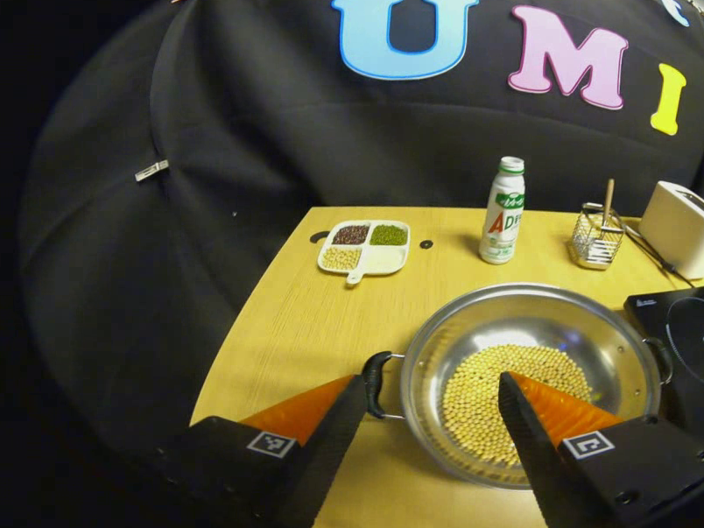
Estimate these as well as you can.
Distance, the drink bottle seen at <503, 211> to pixel <658, 322> (cm)?

31.1cm.

Distance, the steel pot seen at <528, 369> to the divided dish seen at <363, 248> (cm)?

35.0cm.

Distance, pixel <277, 360> to pixel <652, 274> (cm)?

68.9cm.

Distance, pixel <559, 168> to pixel <349, 320> (cm)?

68.1cm.

Distance, pixel <225, 169> to pixel <592, 379> (cm)?

88.8cm.

distance camera the drink bottle seen at <503, 211>
Measure in cm.

37.7cm.

